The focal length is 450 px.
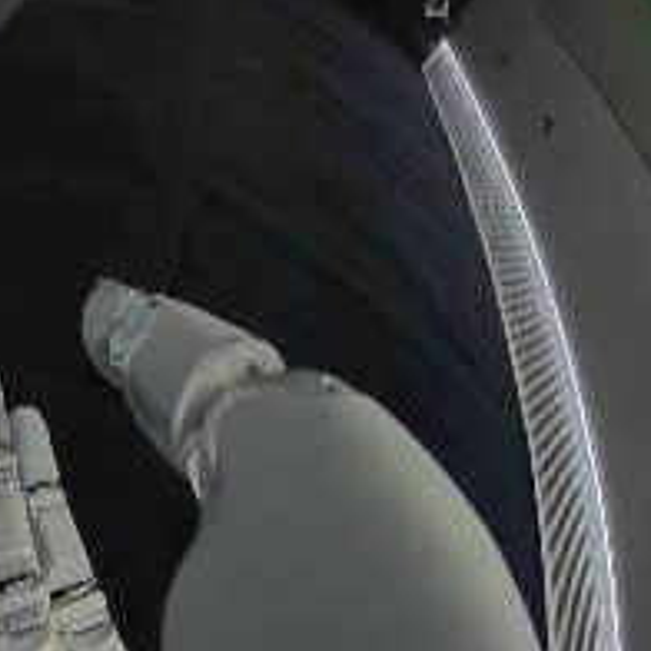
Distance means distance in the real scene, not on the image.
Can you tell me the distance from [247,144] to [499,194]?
129.8 cm

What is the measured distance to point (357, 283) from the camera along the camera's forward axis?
100.0 centimetres

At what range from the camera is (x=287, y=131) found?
1117mm

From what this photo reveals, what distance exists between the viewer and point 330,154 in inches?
47.49

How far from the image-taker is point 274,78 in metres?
1.227

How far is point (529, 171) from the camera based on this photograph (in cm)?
185.6

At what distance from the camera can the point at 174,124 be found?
2.776 feet

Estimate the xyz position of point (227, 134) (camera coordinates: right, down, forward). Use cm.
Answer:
(-18.6, -32.9, 93.9)

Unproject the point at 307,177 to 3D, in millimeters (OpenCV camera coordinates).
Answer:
(-32, -274, 1066)

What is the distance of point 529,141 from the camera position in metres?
1.904

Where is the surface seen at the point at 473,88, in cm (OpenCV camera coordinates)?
(78.3, -97.7, 228.4)

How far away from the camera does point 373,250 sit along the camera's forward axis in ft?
3.664

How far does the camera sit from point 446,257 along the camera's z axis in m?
1.447
